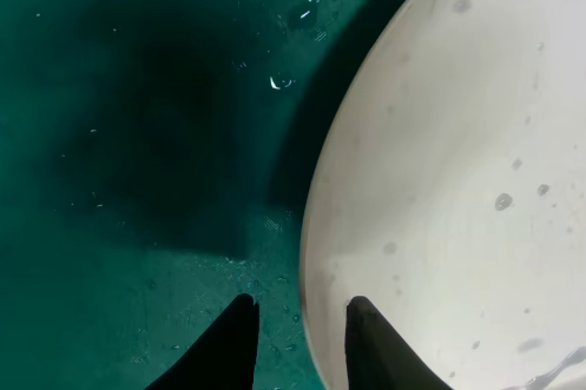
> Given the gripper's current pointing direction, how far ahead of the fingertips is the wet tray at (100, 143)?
About 1.7 centimeters, forward only.
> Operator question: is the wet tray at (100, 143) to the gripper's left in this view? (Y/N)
Y
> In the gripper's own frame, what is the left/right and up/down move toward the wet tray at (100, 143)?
You'd move 4.9 centimeters left and 3.9 centimeters up.
